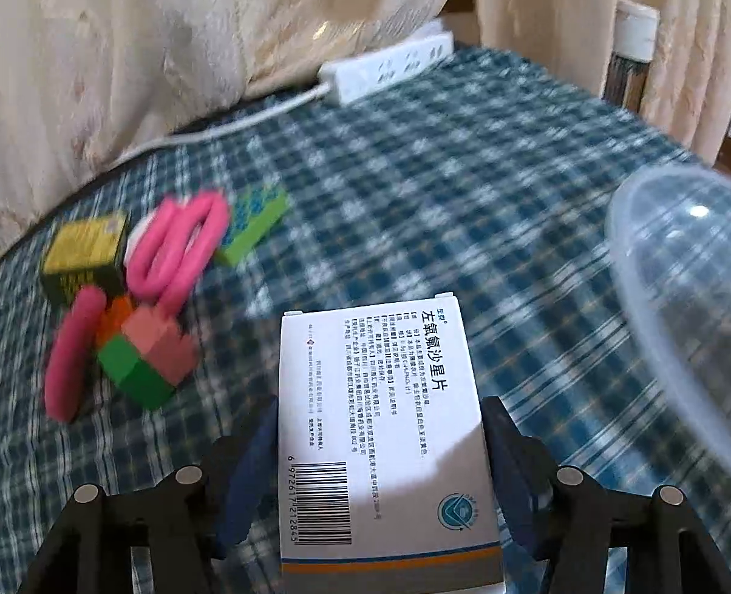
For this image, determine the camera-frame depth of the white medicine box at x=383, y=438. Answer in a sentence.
In camera coordinates, the white medicine box at x=383, y=438 has a depth of 10.0 centimeters.

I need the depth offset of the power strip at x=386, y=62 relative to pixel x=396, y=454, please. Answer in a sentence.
Behind pixel x=396, y=454, at a greater camera distance, sits the power strip at x=386, y=62, by 24.9 centimeters.

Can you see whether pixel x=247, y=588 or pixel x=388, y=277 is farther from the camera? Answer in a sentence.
Of pixel x=247, y=588 and pixel x=388, y=277, the one with the larger depth is pixel x=388, y=277.

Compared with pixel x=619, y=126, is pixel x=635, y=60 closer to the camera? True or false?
False.

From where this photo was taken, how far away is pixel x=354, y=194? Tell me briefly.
From the lens, pixel x=354, y=194 is about 24.8 centimeters away.

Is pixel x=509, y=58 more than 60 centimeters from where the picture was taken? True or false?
False.

